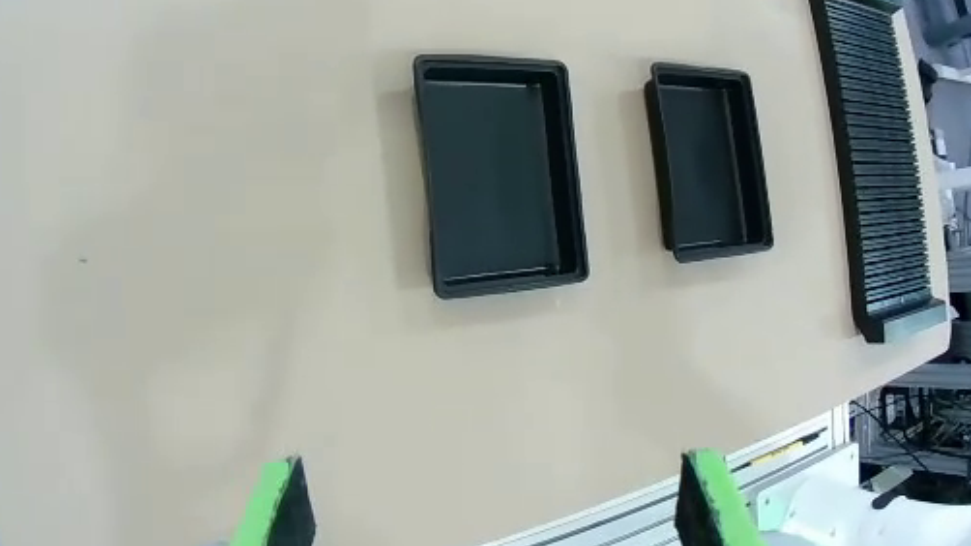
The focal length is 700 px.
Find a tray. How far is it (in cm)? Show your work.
Location: (496, 115)
Endpoints: (427, 178), (575, 164)
Apparent size = √((575 - 427)² + (178 - 164)²) = 149 px
Actual size ≈ 12.8 cm
Distance from the camera = focal length · actual size / apparent size = 700 · 12.8 / 149 = 60.1 cm
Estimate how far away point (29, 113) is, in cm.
41.3
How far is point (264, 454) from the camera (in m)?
0.48
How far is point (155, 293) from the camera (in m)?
0.45
